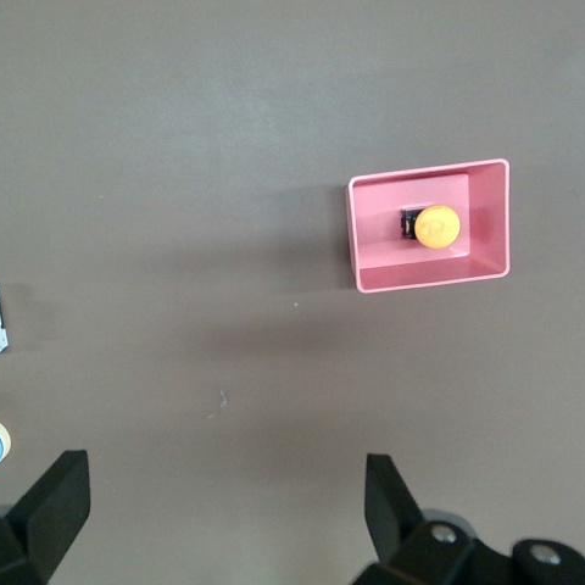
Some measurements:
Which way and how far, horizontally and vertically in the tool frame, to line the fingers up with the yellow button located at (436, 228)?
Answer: right 17 cm and up 9 cm
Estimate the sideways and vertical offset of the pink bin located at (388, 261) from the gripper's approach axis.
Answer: right 15 cm and up 5 cm
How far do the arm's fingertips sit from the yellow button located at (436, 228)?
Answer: 33 cm
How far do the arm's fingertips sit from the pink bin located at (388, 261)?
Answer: 39 cm
